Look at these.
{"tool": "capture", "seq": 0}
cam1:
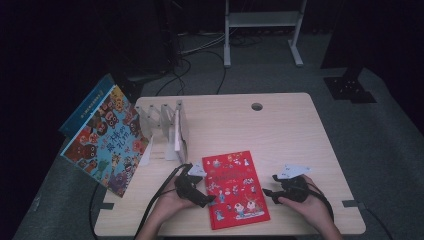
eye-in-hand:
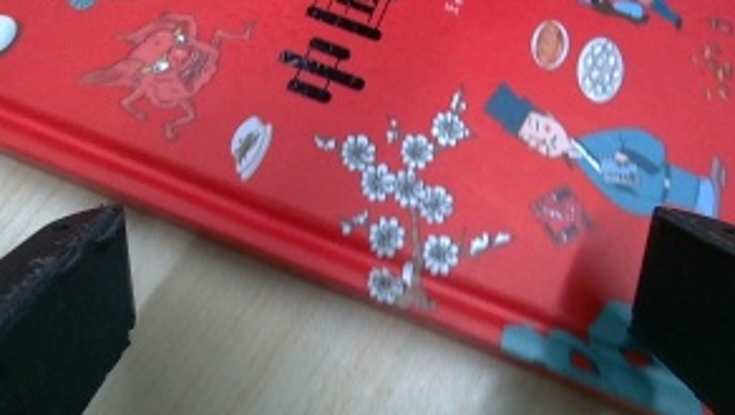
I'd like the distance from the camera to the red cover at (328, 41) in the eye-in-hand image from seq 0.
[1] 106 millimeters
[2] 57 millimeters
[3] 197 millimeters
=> 1
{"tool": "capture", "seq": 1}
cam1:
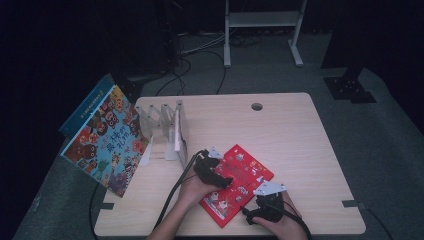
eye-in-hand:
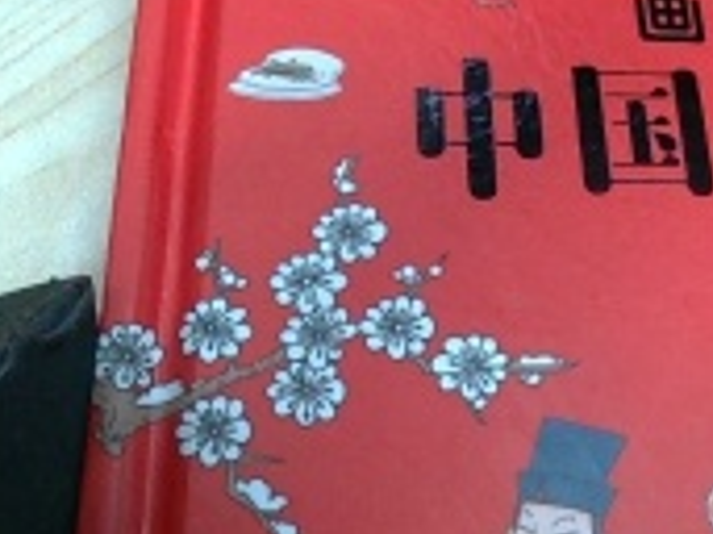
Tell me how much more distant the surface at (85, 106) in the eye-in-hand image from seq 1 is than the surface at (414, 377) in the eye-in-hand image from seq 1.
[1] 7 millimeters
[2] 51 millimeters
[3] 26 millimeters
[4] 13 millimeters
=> 3
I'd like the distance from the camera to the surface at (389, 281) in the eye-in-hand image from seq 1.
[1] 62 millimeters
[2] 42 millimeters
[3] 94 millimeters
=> 3
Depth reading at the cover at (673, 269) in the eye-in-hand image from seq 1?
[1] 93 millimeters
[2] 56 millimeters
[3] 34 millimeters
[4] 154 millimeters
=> 1
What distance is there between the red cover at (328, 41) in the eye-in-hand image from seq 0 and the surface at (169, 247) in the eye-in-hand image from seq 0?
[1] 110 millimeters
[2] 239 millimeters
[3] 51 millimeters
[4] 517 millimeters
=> 3
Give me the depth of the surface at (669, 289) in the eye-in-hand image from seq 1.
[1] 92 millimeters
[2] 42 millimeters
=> 1
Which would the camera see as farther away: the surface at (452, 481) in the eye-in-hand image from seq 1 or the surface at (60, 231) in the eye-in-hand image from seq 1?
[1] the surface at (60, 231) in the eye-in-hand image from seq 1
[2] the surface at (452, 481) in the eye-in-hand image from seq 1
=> 1
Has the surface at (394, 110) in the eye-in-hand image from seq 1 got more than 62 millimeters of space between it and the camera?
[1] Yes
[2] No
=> 1
